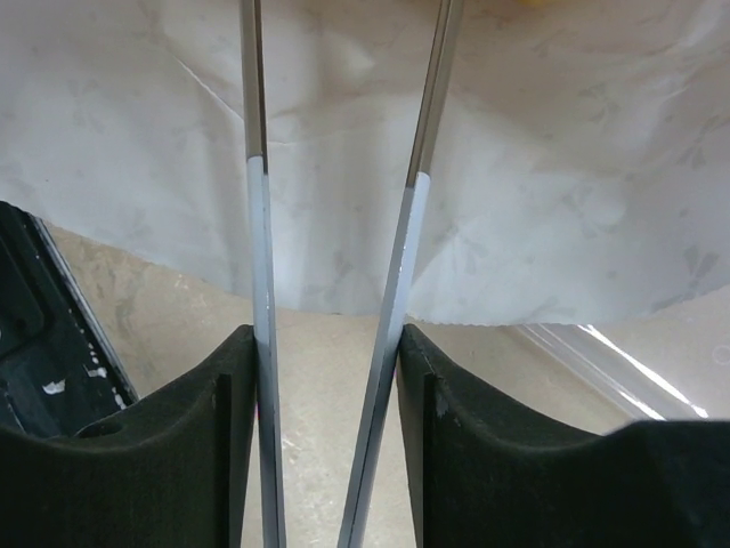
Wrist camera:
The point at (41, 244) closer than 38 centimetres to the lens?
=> Yes.
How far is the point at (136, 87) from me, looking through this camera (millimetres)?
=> 173
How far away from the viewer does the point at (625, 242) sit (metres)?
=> 0.170
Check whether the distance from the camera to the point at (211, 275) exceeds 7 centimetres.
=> Yes.
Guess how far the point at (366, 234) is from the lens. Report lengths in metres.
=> 0.169
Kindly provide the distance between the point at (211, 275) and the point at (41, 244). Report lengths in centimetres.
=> 19.3
